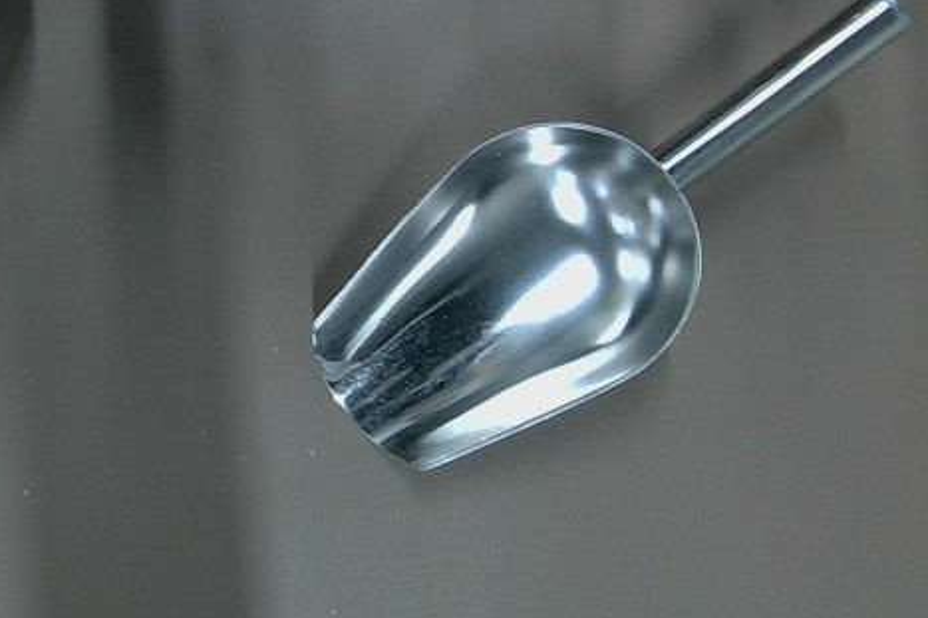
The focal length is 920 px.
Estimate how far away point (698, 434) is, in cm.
35.8
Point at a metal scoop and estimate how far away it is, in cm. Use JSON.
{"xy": [525, 291], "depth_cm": 34.2}
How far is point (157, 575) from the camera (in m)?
0.363
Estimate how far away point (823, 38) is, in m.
0.311
